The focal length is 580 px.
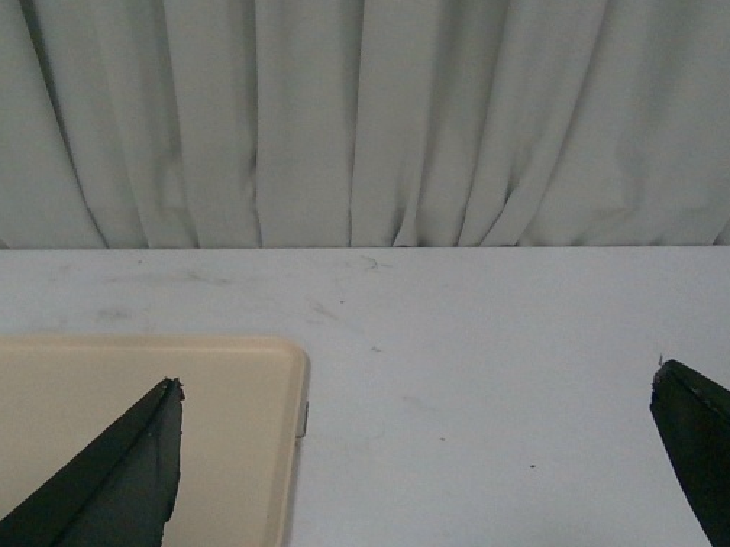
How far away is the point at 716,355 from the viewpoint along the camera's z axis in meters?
0.512

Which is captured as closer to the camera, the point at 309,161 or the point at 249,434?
the point at 249,434

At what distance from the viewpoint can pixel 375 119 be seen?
52.5 centimetres

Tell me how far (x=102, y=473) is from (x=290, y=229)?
21.57 inches

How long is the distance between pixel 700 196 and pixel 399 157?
0.320 m

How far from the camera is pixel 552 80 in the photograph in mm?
512

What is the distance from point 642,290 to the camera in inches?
23.33

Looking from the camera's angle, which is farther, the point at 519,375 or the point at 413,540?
the point at 519,375

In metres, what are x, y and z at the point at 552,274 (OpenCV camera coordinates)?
(0.198, 0.000, 0.615)

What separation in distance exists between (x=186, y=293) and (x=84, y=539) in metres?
0.525

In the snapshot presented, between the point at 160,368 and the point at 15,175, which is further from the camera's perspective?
the point at 15,175

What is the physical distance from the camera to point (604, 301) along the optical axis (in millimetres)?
575

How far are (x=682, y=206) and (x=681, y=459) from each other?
598mm

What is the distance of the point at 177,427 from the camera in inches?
3.85

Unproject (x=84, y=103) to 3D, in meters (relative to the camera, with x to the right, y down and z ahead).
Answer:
(-0.256, -0.156, 0.511)

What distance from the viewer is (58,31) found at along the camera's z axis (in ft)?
1.552

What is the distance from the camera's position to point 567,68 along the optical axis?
50.4 cm

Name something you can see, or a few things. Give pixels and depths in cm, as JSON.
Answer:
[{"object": "plate", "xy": [44, 405], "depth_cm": 44.2}]
